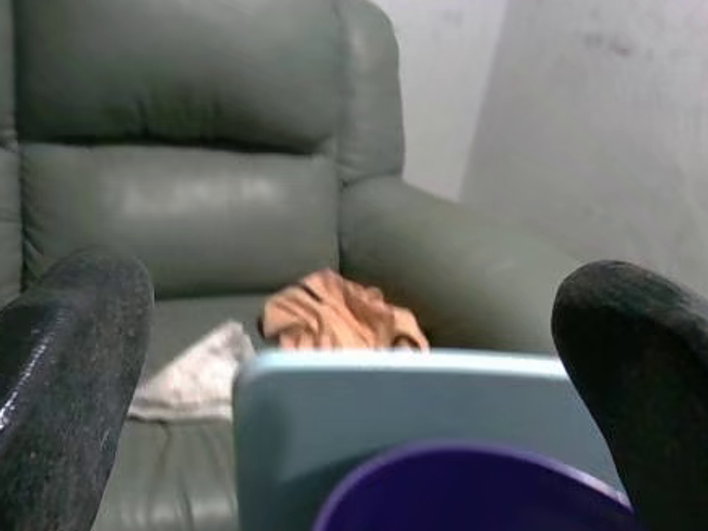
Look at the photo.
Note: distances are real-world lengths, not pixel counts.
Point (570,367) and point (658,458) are 2.3 cm apart.
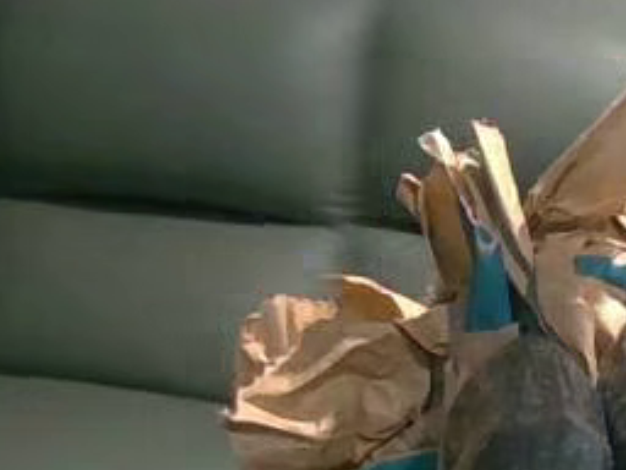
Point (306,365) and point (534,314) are 3.2 cm apart.
